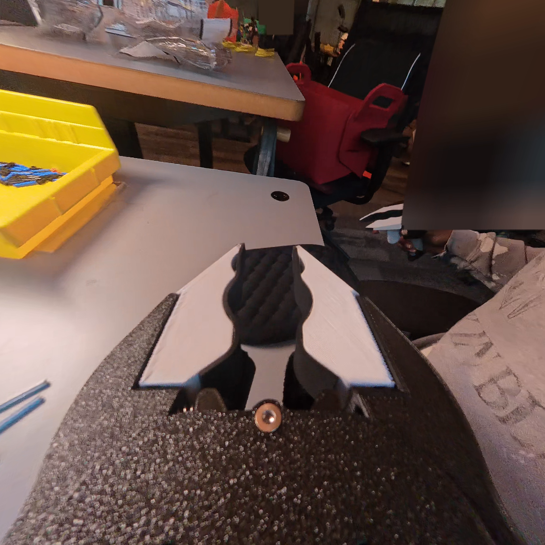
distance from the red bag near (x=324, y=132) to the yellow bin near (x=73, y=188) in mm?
719 mm
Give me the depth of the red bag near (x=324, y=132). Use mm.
749 mm
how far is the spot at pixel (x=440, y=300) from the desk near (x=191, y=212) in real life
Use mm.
420 mm
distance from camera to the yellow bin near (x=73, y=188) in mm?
278 mm
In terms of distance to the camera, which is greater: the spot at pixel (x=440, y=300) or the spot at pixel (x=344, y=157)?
The spot at pixel (x=344, y=157)
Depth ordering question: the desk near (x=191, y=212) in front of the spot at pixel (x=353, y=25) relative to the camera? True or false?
True
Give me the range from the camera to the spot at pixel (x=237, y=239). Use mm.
331 mm
